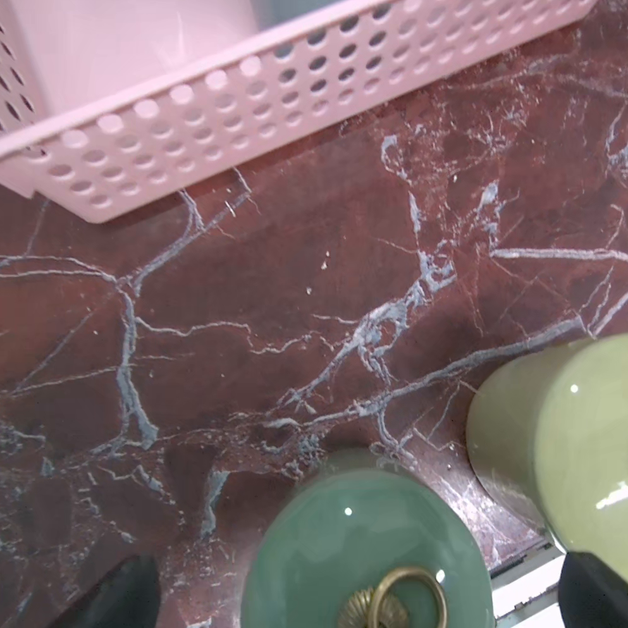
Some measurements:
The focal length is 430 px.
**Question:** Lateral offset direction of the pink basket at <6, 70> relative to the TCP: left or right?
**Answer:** left

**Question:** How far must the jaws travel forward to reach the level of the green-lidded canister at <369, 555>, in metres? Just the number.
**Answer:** 0.022

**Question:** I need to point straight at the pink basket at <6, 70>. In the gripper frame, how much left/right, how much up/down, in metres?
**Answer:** 0.170 left; 0.100 up

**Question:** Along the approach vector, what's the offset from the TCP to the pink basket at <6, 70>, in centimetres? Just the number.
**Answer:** 17.4

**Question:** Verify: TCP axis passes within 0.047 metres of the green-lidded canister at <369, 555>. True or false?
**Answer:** True

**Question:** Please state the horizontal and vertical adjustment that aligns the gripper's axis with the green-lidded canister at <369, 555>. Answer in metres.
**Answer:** 0.003 right; 0.025 down

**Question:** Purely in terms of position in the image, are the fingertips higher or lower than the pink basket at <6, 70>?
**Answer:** Lower

